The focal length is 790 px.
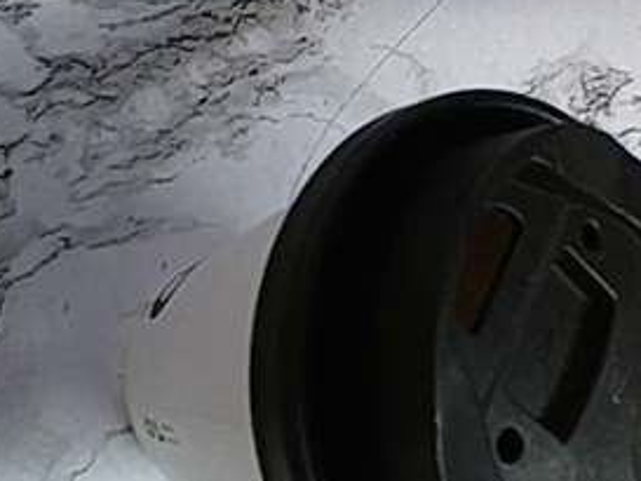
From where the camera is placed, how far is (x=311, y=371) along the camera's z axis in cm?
9.5

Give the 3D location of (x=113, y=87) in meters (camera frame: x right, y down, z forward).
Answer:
(-0.054, -0.041, 0.204)

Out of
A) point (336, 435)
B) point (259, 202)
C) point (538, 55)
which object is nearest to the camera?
point (336, 435)

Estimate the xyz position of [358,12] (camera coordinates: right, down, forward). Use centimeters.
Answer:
(1.3, -7.4, 25.2)

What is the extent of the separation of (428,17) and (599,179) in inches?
6.80

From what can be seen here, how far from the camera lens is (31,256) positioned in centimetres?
18.5

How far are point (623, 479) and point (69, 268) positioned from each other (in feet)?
0.45

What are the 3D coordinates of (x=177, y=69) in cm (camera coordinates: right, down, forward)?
(-3.9, -4.8, 21.5)

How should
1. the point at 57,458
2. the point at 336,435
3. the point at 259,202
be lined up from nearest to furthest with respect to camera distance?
the point at 336,435 < the point at 57,458 < the point at 259,202

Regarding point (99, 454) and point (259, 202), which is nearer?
point (99, 454)

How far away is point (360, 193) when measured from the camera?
103mm

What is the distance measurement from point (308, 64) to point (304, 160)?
31 mm

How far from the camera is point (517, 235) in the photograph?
0.10 metres

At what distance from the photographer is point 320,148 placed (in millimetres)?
235

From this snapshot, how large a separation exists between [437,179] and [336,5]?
6.39 inches

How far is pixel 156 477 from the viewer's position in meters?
0.19

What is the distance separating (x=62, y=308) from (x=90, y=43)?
0.235ft

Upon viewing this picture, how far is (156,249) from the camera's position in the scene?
0.20 m

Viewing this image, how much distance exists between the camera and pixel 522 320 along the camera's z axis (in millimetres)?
100

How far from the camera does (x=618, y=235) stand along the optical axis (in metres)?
0.11

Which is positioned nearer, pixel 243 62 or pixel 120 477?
pixel 120 477

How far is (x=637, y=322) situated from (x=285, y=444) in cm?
5.7
